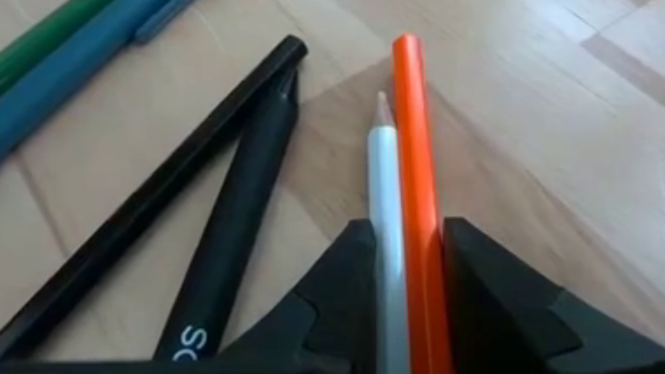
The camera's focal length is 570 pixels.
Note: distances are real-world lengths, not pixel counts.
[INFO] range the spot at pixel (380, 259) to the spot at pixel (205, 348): 3.1 centimetres
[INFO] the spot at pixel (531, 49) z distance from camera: 13.1 centimetres
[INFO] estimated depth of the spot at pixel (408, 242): 9.6 centimetres
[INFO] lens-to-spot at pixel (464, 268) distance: 8.6 centimetres
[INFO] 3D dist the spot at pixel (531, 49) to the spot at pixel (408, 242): 6.4 centimetres
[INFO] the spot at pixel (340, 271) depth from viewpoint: 8.3 centimetres
